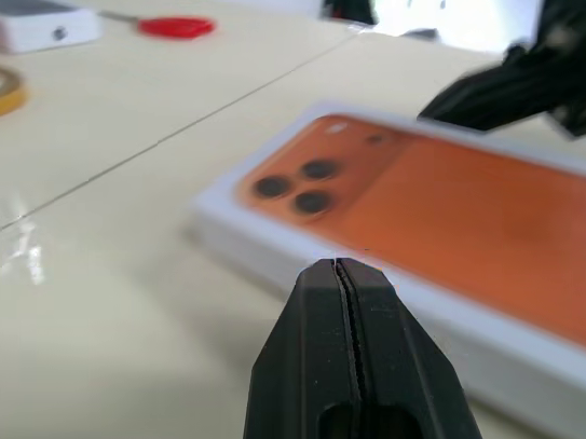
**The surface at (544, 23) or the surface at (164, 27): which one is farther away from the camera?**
surface at (164, 27)

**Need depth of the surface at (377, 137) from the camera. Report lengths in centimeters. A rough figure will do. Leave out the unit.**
19

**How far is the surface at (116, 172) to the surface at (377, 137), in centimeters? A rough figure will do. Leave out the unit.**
14

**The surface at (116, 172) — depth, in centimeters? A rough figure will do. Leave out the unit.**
23

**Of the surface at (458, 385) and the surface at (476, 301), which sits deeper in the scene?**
surface at (476, 301)

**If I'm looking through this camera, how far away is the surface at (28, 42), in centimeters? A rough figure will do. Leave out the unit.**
39

